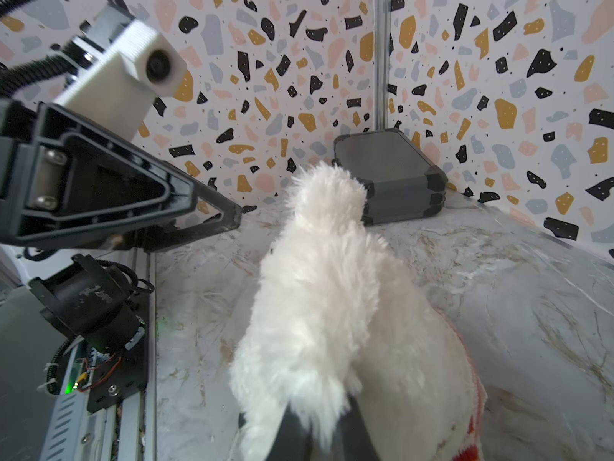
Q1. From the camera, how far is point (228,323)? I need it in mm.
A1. Roughly 446 mm from the viewpoint.

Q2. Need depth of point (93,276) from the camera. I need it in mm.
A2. I'd estimate 358 mm.

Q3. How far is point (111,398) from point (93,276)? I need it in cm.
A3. 15.7 cm or so.

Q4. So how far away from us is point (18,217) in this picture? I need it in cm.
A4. Maybe 12.6 cm.

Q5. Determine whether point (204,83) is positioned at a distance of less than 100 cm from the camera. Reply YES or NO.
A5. YES

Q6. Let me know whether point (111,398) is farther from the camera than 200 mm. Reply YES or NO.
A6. YES

